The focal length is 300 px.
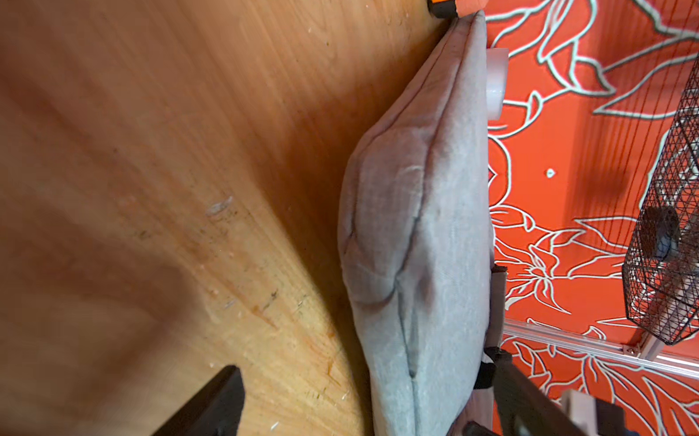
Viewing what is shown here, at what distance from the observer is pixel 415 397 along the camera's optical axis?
16.7 centimetres

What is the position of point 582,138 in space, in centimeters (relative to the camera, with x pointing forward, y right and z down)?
(48.5, 40.0, -12.7)

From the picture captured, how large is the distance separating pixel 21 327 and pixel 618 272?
0.887m

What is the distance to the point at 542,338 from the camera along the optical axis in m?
0.876

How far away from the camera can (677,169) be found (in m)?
0.438

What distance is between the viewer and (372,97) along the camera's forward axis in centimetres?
21.0

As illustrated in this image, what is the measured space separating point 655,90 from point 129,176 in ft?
2.015

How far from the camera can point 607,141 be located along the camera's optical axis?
472mm

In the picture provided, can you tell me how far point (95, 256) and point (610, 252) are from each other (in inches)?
32.42

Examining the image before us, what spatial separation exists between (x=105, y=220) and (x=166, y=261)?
21 mm

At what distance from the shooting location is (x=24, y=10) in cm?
7.0

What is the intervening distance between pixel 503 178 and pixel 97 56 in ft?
2.123

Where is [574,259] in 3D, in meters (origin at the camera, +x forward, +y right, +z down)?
(0.661, 0.523, 0.089)

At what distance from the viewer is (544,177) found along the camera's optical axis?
560 millimetres

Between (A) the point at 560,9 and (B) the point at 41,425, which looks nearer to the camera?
(B) the point at 41,425

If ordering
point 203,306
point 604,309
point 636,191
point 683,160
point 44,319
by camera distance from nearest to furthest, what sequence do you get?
point 44,319
point 203,306
point 683,160
point 636,191
point 604,309

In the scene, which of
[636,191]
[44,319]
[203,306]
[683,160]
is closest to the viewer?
[44,319]

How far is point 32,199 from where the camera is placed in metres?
0.074

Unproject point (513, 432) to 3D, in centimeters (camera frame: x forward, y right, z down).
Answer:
(8.3, 4.7, 5.7)

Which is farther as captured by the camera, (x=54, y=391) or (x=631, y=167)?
(x=631, y=167)

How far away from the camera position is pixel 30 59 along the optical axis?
0.072 metres

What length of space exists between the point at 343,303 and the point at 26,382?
139 millimetres

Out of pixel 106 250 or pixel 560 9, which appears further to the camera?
pixel 560 9
